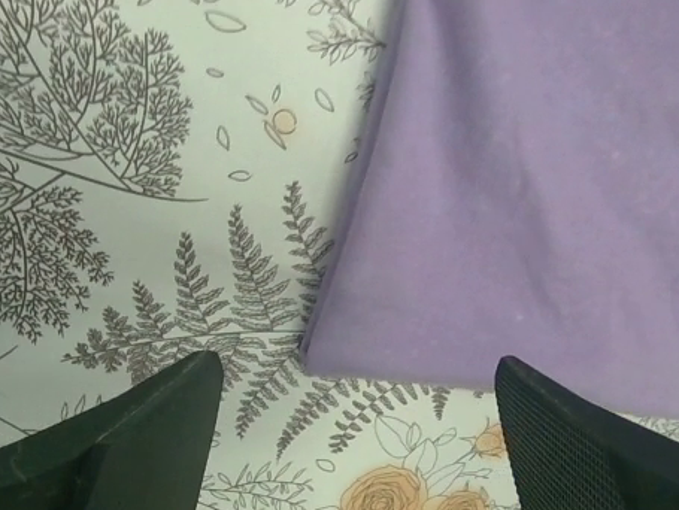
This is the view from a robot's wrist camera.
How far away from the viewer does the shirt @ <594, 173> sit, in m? 0.223
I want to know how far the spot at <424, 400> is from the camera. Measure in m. 0.230
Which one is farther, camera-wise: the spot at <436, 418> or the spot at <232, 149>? spot at <436, 418>
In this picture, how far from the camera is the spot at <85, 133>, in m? 0.167
